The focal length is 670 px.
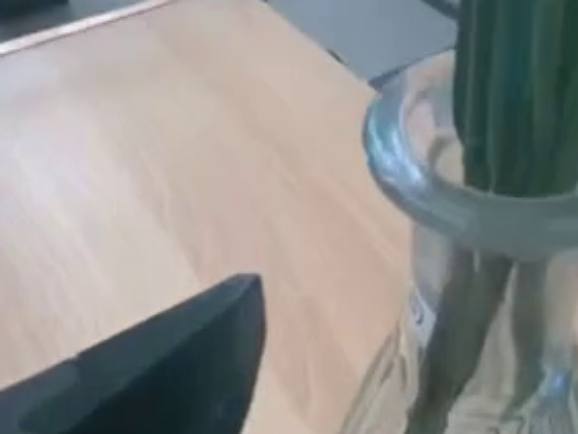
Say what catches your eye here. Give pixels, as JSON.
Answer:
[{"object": "clear glass vase", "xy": [484, 391]}]

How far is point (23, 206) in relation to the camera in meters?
0.269

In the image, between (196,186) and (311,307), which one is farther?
(196,186)

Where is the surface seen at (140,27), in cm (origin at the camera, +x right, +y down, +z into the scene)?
(-7.3, -9.7, 35.9)

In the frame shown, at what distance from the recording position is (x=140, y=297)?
232 mm

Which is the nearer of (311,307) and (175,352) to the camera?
(175,352)

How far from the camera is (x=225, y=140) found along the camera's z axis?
0.938ft

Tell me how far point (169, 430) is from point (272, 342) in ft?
0.428

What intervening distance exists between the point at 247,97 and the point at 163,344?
0.233 meters

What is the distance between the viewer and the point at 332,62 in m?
0.320

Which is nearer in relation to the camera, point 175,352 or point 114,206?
point 175,352

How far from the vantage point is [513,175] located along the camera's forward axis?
7.2 centimetres

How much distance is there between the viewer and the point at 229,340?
0.101 metres

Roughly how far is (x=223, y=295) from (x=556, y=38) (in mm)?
61

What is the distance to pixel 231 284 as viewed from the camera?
0.347 feet

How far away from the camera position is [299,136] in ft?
0.931

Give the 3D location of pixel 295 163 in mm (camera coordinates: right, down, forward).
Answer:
(3, -22, 272)

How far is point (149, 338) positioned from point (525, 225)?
0.047 metres
